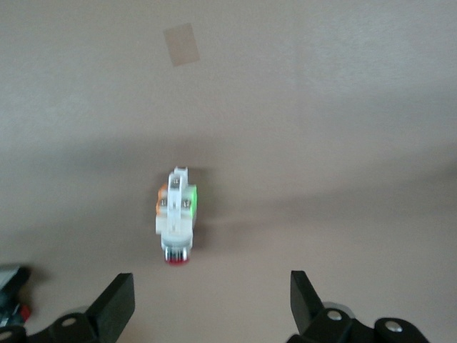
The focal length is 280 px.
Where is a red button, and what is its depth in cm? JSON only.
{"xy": [176, 222], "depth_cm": 22.3}
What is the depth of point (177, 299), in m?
0.28
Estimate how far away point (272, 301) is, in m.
0.29
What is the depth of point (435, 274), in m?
0.28
